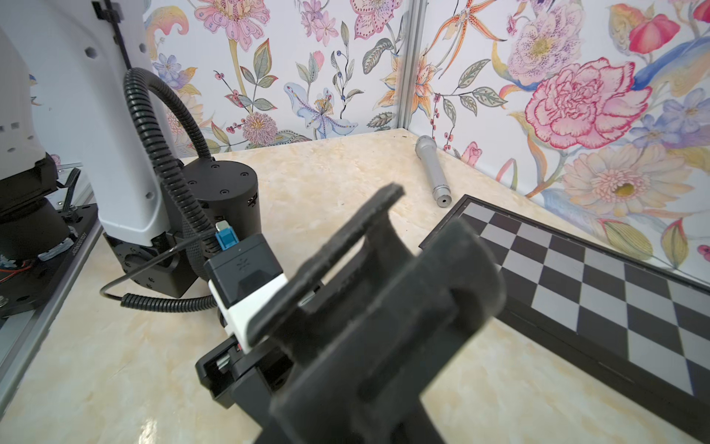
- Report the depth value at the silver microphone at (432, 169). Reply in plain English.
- The silver microphone at (432, 169) sits about 49.2 cm away.
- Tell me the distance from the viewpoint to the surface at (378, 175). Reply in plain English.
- Somewhere near 53.1 cm.
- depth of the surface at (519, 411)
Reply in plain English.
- The camera is 21.6 cm from the surface at (519, 411).
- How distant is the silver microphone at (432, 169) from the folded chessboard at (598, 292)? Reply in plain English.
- It comes to 29.6 cm.
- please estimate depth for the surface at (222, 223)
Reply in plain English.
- Roughly 16.8 cm.
